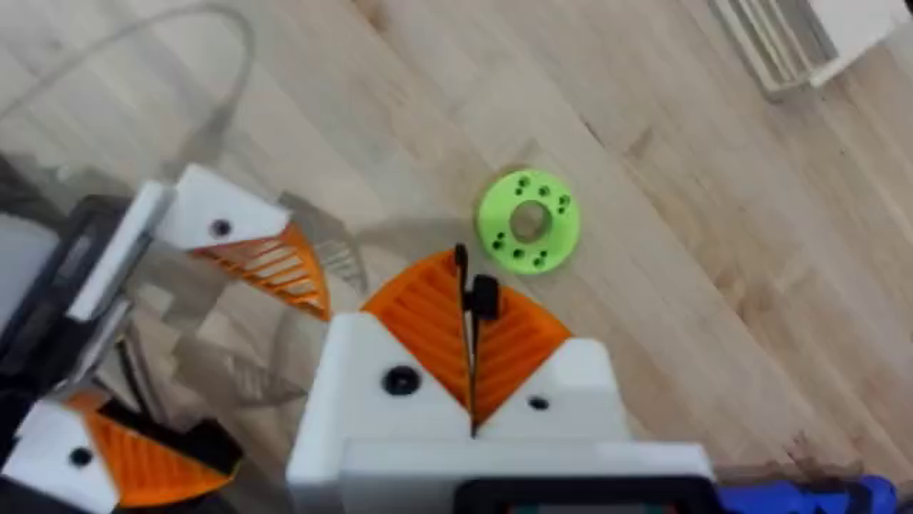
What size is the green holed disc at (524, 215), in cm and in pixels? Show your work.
True span ≈ 8.7 cm
Opposite edges: (498, 180), (559, 262)
Span in the image = sqrt((559 - 498)^2 + (262 - 180)^2) = 102 px
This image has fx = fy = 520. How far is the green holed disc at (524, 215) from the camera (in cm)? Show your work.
Distance = focal length * true span / span in the image = 520 * 8.7 / 102 = 44.4 cm
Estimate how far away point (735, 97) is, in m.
0.477
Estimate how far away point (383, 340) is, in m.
0.154
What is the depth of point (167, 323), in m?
0.425
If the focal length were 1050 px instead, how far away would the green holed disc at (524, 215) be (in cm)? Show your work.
Distance = focal length * true span / span in the image = 1050 * 8.7 / 102 = 89.6 cm
